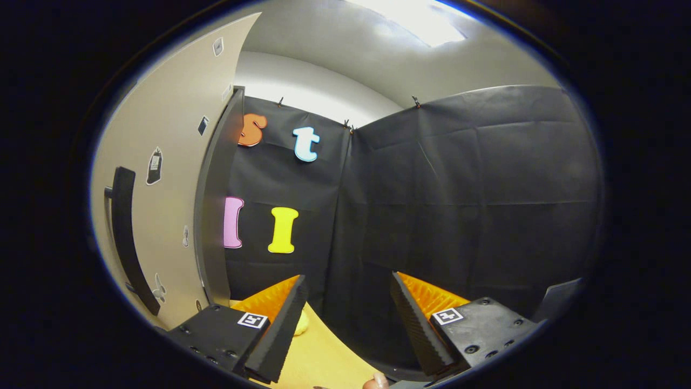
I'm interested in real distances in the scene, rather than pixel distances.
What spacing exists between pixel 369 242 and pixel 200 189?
2.838ft

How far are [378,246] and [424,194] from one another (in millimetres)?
394

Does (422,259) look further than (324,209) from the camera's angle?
No

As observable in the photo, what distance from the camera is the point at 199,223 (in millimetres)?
286

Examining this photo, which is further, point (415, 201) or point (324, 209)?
point (324, 209)

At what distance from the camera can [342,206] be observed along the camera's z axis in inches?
46.81

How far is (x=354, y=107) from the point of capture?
5.212 feet

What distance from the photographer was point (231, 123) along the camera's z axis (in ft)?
1.34

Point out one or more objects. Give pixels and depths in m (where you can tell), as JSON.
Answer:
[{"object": "cabinet door", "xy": [173, 178]}, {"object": "black cloth wall", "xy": [464, 205], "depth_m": 0.593}, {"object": "yellow tabletop", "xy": [324, 362]}]

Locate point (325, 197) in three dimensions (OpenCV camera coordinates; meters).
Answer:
(-0.146, -0.008, 1.153)

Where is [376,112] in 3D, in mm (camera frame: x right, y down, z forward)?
(338, -1135, 1780)

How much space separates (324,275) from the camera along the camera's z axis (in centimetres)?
109.9

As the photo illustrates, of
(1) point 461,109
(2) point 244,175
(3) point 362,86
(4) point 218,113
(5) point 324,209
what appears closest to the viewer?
(4) point 218,113

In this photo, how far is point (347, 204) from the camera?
1165mm

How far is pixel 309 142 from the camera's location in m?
1.09

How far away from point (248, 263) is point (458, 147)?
1286mm

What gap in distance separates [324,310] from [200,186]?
129.8 centimetres

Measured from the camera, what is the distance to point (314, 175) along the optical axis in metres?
1.11
